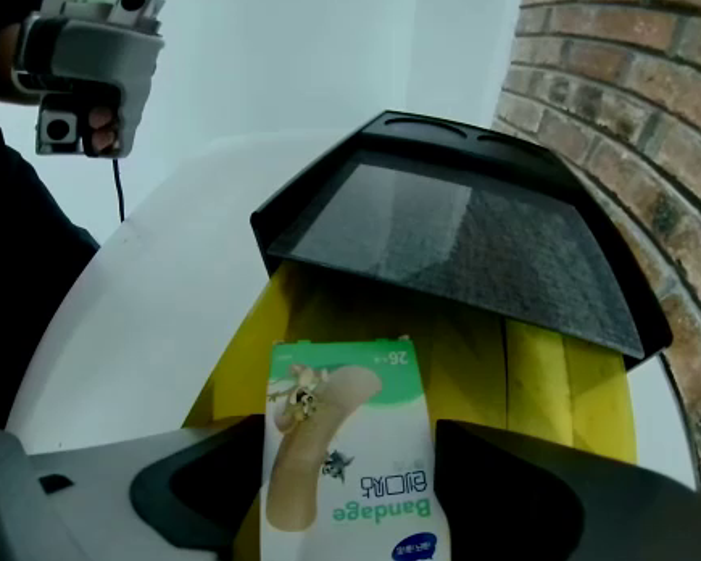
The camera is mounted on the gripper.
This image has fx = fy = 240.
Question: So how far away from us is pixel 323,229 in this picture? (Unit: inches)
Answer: approx. 4.9 in

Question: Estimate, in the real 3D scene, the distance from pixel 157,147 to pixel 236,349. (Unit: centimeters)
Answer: approx. 61.0 cm

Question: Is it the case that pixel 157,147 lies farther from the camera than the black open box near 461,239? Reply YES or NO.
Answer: YES

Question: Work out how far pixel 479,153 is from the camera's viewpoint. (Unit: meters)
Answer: approx. 0.174 m

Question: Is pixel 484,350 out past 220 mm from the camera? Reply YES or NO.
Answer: NO

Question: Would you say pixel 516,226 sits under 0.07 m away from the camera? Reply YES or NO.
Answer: NO

